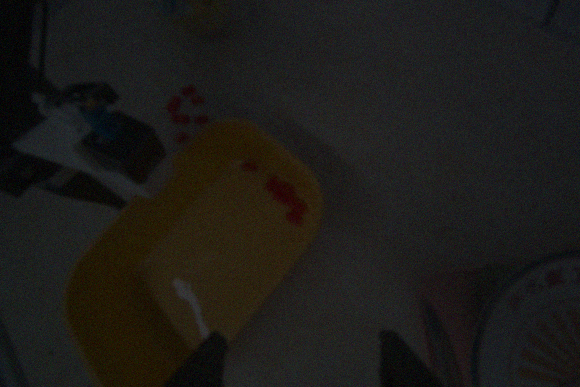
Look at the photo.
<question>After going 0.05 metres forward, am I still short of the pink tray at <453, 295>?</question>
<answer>yes</answer>
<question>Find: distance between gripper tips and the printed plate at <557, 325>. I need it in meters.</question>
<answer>approximately 0.239 metres</answer>
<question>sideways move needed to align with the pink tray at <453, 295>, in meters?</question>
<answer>right by 0.142 metres</answer>
